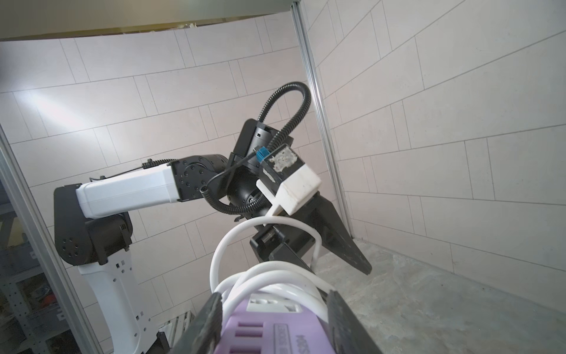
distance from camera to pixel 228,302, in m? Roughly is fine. Roughly 0.10 meters.
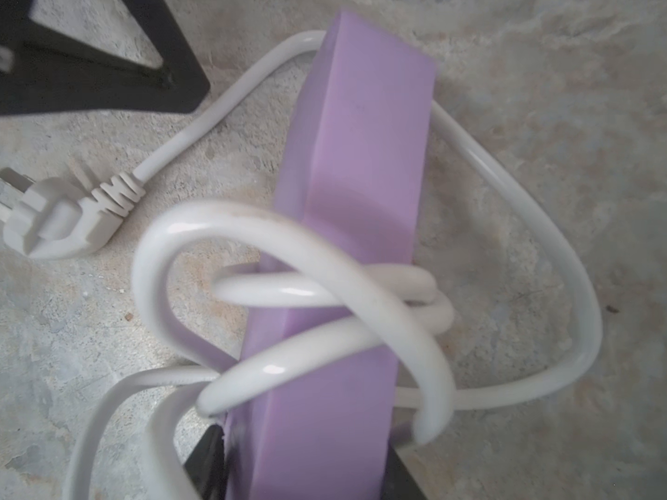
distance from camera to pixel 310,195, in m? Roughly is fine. Roughly 0.08 meters.
